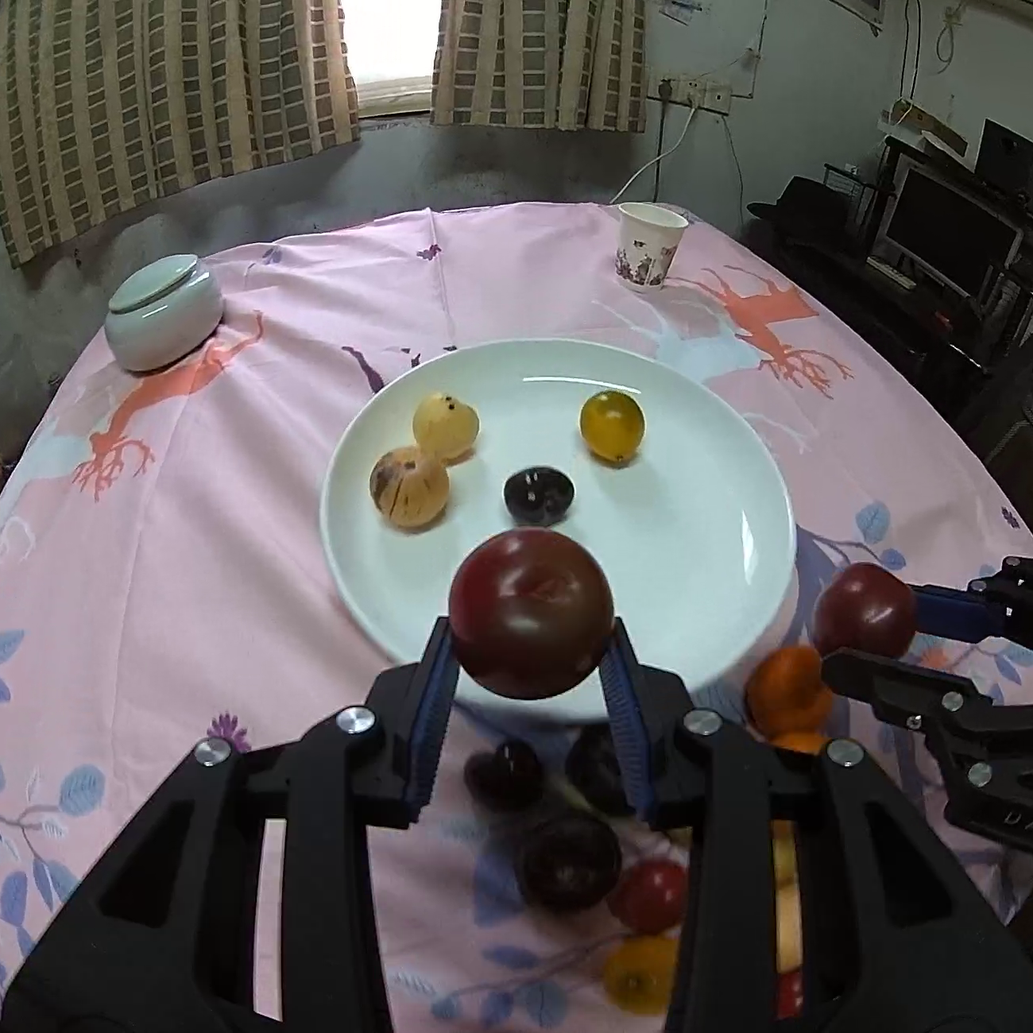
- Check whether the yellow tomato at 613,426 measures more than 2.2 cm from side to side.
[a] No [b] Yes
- b
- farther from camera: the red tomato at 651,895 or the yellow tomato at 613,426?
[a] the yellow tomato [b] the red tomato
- a
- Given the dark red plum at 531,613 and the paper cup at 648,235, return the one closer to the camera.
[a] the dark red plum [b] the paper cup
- a
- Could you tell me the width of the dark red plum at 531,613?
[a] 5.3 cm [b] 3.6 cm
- b
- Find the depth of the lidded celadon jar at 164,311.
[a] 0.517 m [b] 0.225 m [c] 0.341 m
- c
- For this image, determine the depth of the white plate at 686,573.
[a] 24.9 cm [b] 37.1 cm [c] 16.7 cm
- a
